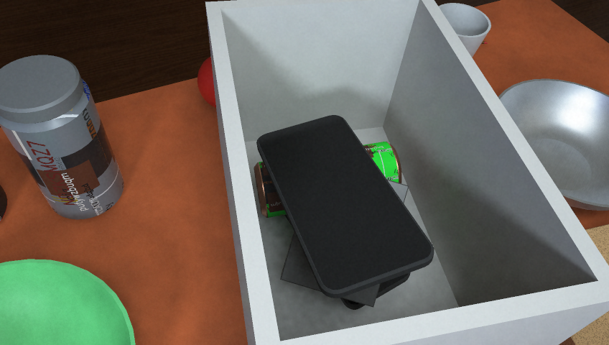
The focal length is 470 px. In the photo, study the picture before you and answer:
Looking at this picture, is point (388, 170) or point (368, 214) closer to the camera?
point (368, 214)

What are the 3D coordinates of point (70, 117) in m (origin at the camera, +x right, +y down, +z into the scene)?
(-0.179, -0.042, 0.362)

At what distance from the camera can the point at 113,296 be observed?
14.00 inches

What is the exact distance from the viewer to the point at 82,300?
37.7cm

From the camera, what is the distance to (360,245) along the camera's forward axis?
0.30 meters

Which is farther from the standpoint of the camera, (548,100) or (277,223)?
(548,100)

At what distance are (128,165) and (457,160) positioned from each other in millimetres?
329

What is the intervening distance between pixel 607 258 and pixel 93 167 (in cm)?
47.3

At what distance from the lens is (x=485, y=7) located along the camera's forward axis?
73.3cm

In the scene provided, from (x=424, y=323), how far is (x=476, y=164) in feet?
0.55

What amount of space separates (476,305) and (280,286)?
0.694 ft

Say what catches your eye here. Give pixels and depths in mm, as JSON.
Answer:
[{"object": "bowl", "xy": [566, 136], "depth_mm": 563}, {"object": "jar", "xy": [59, 135], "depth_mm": 363}, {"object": "phone", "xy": [342, 207], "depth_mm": 328}]

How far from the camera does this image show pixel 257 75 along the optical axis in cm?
45.4

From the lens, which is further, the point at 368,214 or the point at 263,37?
the point at 263,37

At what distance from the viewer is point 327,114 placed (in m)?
0.52

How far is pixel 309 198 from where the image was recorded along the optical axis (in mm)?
337

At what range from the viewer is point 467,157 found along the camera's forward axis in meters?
0.38

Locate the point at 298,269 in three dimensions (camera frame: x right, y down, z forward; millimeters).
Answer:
(-5, 77, 374)
